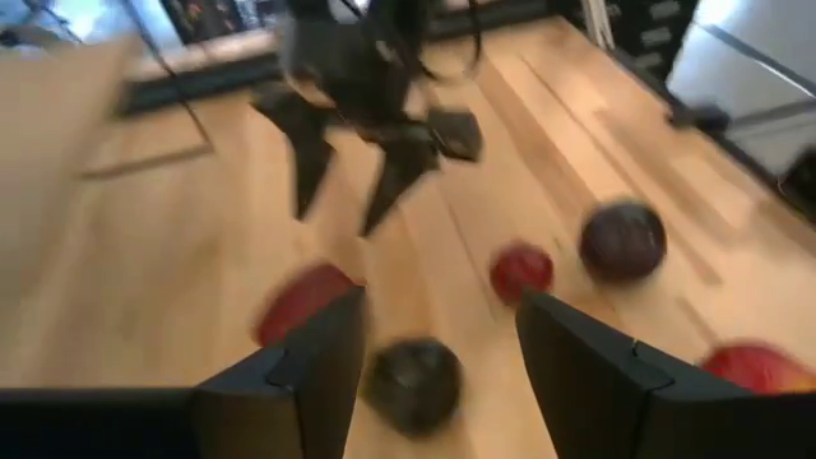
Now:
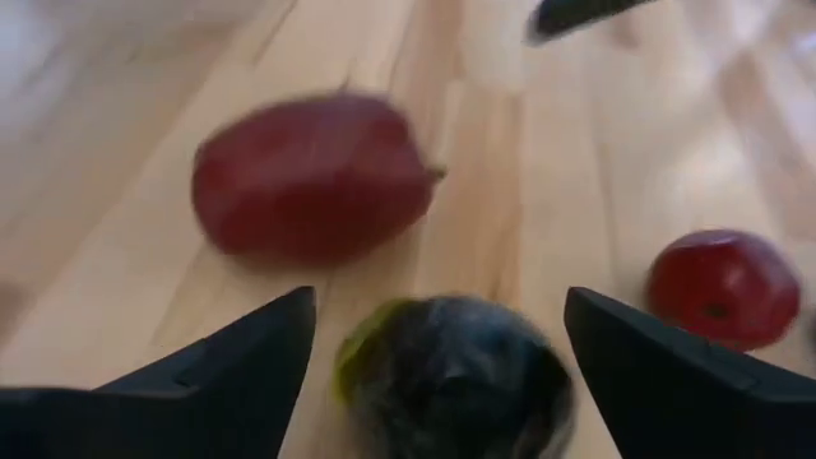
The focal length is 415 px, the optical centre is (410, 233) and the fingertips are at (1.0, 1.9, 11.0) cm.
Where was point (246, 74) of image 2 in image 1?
[241, 273]
